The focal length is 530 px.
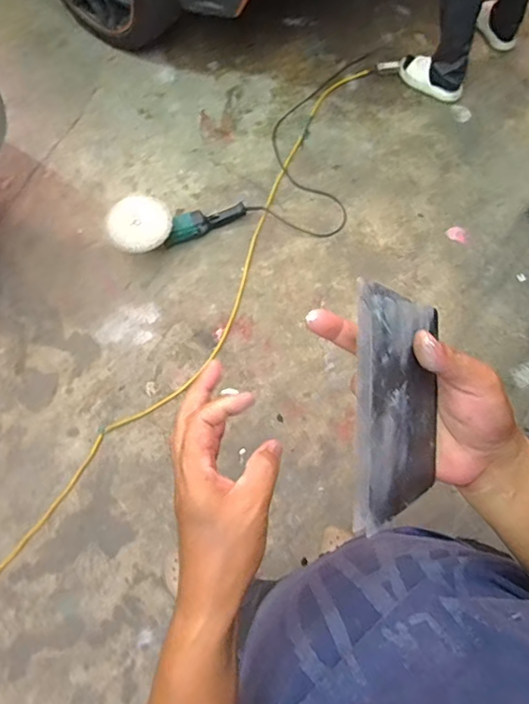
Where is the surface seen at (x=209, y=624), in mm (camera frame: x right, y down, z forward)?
(-35, 176, 342)

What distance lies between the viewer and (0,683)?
4.550 ft

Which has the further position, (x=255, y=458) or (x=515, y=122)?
(x=515, y=122)

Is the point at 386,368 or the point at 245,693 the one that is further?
the point at 245,693

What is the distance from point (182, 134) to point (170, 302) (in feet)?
2.491

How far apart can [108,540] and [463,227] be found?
1.553m

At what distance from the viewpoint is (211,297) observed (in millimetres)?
1829

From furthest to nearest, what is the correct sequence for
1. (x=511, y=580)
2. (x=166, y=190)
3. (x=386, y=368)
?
(x=166, y=190), (x=511, y=580), (x=386, y=368)

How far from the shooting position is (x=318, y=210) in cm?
192.9

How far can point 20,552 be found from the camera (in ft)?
4.922

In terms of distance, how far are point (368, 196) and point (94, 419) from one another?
123.7 centimetres

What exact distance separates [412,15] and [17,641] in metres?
2.743

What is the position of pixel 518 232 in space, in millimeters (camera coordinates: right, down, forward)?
(895, -420, 1864)

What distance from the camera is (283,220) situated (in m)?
1.916

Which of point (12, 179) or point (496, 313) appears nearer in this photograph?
point (496, 313)

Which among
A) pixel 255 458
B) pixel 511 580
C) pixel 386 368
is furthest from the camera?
pixel 511 580

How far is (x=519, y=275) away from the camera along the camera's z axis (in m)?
1.797

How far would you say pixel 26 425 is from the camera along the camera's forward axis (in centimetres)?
164.2

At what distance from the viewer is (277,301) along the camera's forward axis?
5.948 ft

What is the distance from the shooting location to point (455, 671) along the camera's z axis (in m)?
0.317

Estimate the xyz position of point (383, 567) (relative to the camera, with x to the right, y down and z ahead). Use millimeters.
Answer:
(96, 175, 431)

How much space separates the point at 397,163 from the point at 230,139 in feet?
2.144

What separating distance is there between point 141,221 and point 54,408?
66.7cm
